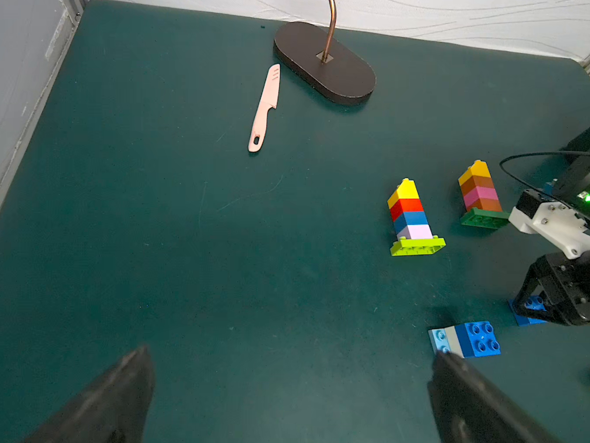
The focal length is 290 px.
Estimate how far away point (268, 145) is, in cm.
45.3
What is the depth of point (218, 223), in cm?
38.2
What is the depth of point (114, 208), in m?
0.371
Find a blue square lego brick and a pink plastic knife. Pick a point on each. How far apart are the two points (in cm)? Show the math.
Blue square lego brick: pixel (476, 333), depth ≈ 31.8 cm
Pink plastic knife: pixel (272, 81), depth ≈ 51.6 cm
Gap across the image ≈ 40.8 cm
Depth gap = 51.6 - 31.8 = 19.8 cm
Straight-line distance = √(gap across the image² + depth gap²) = √(40.8² + 19.8²) = 45.4 cm
